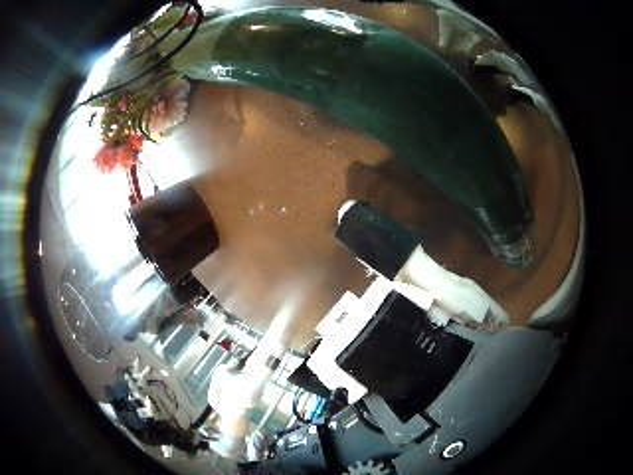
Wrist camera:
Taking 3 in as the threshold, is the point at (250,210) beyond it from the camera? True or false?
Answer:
True
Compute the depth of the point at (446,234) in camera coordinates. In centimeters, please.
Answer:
Close to 6.9 cm.
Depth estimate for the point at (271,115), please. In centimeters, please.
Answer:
7.4 cm.
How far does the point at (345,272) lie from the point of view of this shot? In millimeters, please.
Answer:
About 116 mm.
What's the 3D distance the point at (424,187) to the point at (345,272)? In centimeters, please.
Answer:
Roughly 8.2 cm.
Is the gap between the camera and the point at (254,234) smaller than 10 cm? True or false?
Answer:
False
